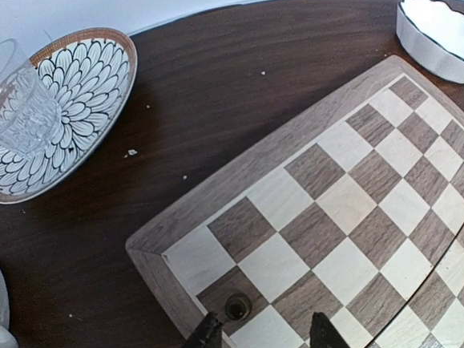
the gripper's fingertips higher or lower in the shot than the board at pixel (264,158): lower
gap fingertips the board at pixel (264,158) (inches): 4.3
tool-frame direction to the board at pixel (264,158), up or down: up
